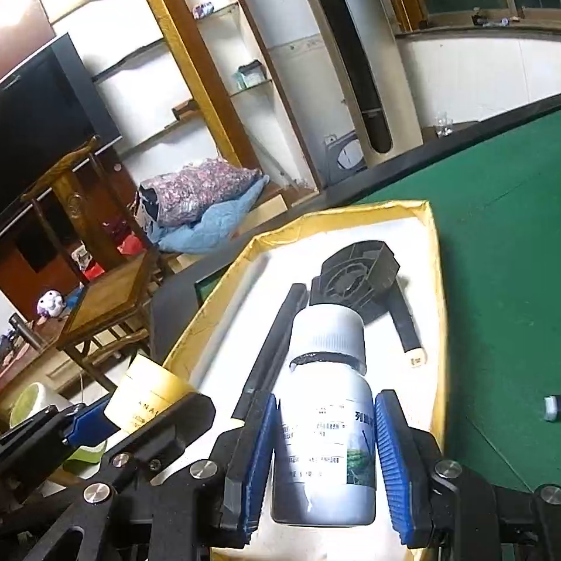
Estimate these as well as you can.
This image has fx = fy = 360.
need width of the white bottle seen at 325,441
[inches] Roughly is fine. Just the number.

1

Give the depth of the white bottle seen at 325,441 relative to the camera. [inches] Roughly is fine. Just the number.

4

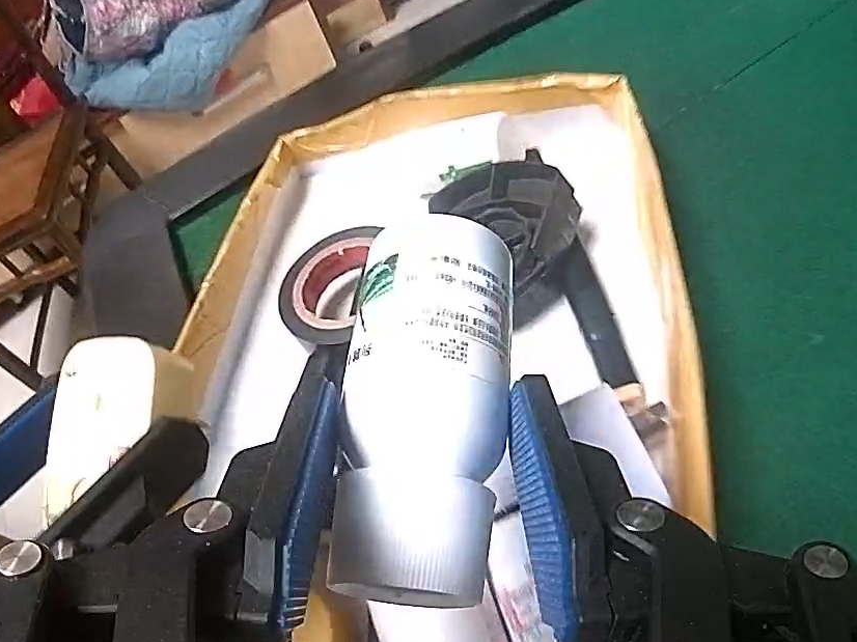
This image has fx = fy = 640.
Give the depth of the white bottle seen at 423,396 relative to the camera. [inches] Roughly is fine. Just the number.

4

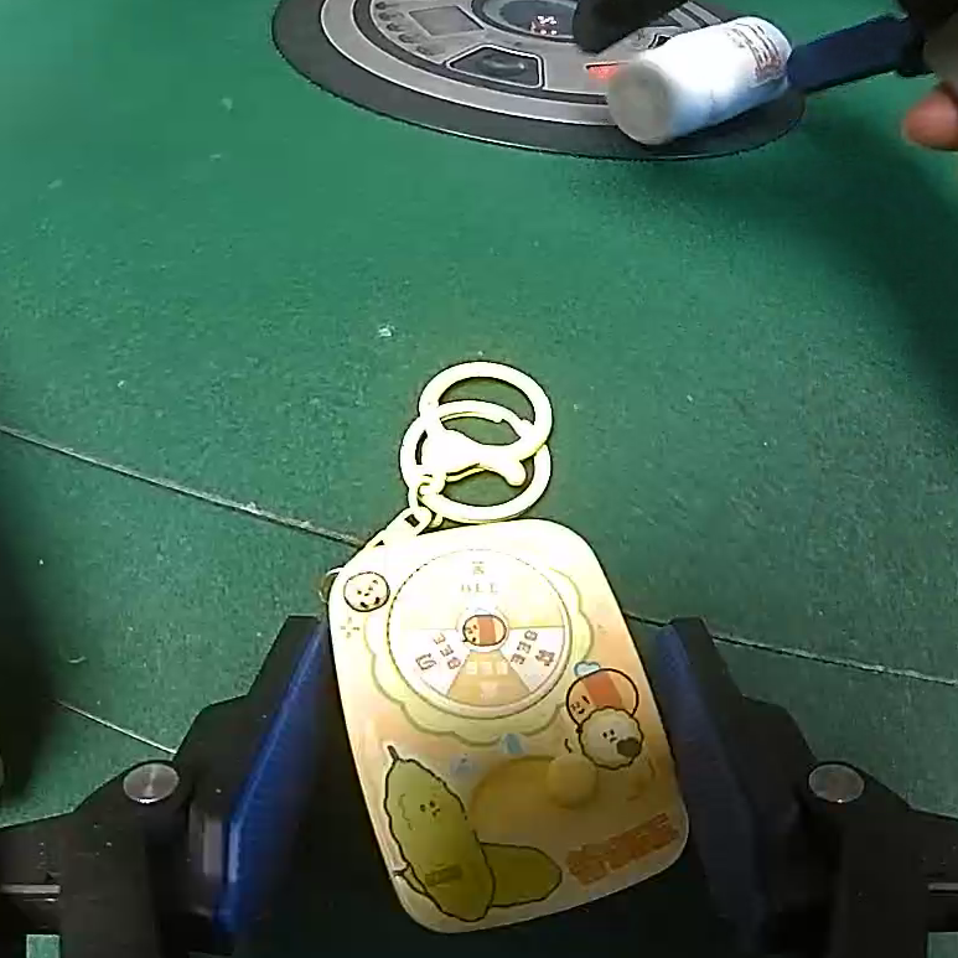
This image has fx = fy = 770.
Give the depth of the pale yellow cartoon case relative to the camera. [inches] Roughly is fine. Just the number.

4

